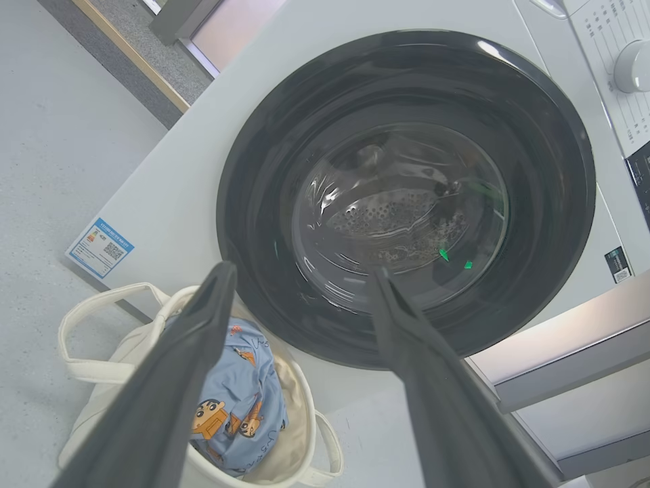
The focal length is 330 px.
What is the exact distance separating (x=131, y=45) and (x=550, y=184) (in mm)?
913

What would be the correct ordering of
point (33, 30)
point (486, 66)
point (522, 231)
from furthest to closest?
point (33, 30) > point (522, 231) > point (486, 66)

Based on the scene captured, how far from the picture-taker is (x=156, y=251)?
0.470 meters

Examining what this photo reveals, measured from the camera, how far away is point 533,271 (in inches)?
17.34

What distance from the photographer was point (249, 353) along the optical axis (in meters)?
0.467

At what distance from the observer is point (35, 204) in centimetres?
50.4

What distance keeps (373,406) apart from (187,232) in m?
0.870

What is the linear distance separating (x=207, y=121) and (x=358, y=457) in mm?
867

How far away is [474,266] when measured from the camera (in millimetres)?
472

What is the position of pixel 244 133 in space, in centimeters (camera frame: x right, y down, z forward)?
(-9.0, -12.2, 36.1)

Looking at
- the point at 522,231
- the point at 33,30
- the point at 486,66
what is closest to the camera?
the point at 486,66

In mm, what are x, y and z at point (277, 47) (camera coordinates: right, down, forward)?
(-50, -202, 335)

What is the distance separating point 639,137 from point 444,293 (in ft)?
0.975

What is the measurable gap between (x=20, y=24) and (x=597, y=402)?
240.3 cm

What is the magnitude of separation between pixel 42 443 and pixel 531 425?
193.1 centimetres

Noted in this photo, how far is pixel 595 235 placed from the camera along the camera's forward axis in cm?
44.7

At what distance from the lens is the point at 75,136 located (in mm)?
628

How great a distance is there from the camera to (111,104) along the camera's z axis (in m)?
0.753

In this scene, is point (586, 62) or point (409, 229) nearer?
point (586, 62)

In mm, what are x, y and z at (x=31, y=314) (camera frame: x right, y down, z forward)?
(-404, 97, 433)

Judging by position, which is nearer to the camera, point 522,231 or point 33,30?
point 522,231

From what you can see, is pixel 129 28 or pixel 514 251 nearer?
pixel 514 251

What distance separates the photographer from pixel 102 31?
29.06 inches
